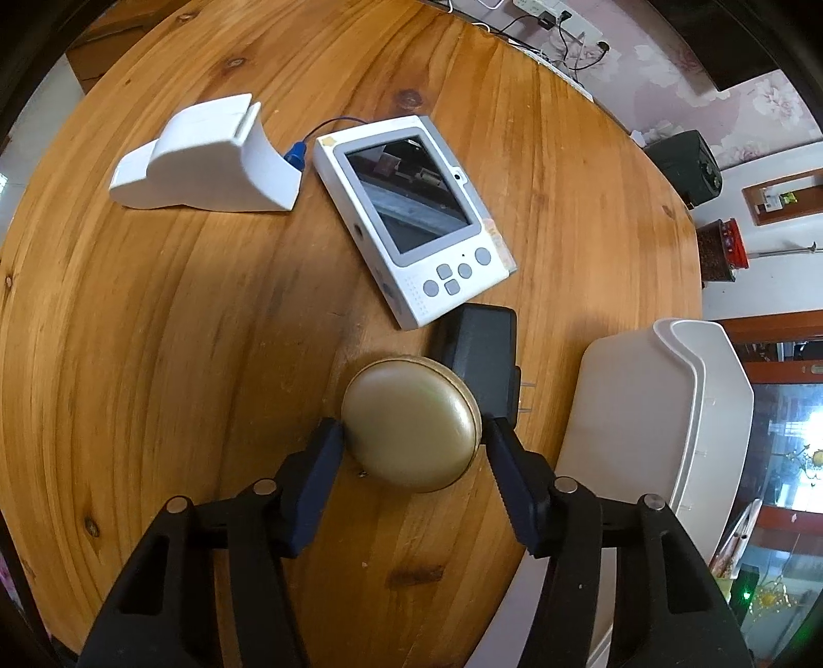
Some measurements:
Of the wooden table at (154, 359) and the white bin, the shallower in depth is the wooden table.
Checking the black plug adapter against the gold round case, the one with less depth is the gold round case.
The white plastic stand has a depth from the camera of 3 in.
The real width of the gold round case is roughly 2 in.
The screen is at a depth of 5 in.
